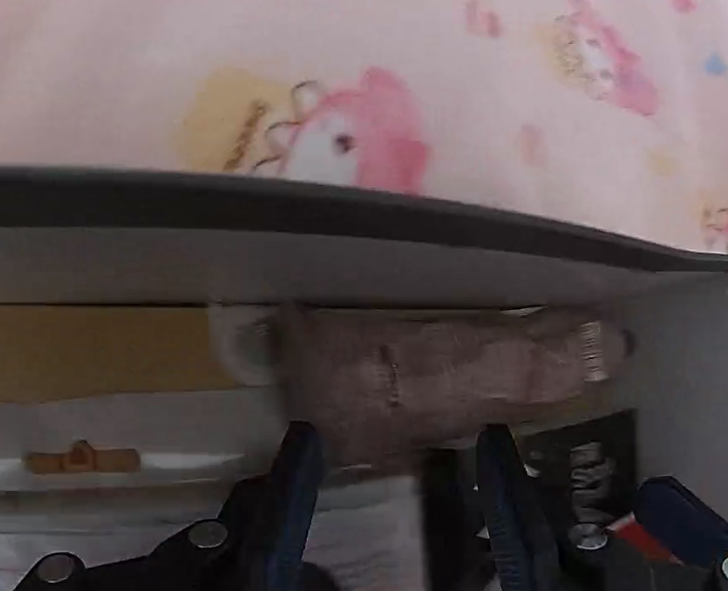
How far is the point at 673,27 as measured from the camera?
31.9 centimetres

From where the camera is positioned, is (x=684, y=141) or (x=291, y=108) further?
(x=684, y=141)

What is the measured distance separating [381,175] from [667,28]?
0.306 meters

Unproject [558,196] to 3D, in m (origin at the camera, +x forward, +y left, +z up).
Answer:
(0.229, -0.090, 0.047)

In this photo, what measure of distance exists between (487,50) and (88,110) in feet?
0.581

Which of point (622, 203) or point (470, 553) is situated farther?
point (622, 203)

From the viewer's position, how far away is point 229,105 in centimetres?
16.0

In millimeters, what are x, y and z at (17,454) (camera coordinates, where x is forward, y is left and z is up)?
(100, 81, -36)

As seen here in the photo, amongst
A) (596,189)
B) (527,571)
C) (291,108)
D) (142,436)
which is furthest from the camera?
(596,189)

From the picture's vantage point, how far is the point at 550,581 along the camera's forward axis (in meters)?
0.070

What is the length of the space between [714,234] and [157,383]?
0.332 metres

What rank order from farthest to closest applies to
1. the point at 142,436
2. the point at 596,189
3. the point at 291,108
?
the point at 596,189
the point at 291,108
the point at 142,436

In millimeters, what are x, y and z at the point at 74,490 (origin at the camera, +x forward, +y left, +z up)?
(104, 69, -45)

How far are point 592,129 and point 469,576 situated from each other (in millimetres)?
227

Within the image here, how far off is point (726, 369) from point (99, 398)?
21.2 cm

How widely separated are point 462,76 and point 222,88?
10.9 centimetres

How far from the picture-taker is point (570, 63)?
10.06 inches

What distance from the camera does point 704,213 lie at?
289 millimetres

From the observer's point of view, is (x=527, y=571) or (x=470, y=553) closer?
(x=527, y=571)

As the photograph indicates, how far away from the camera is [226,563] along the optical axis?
0.251 feet

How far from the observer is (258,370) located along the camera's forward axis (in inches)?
5.19

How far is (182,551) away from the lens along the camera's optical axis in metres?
0.076

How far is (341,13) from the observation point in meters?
0.188
